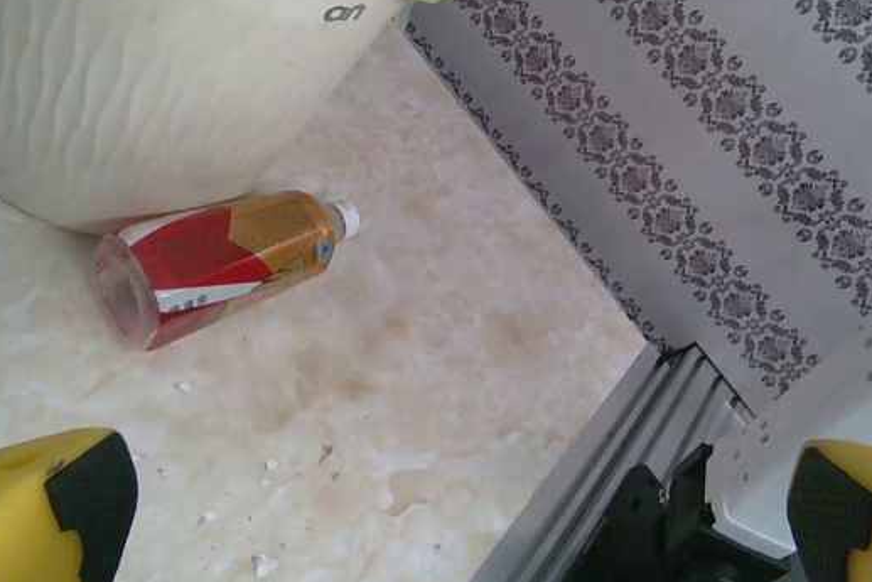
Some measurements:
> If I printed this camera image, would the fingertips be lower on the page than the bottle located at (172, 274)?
yes
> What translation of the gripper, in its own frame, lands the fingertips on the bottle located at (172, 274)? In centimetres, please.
16 centimetres left, then 12 centimetres down, then 25 centimetres forward
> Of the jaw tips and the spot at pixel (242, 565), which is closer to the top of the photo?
the jaw tips
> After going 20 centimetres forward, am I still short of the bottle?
yes
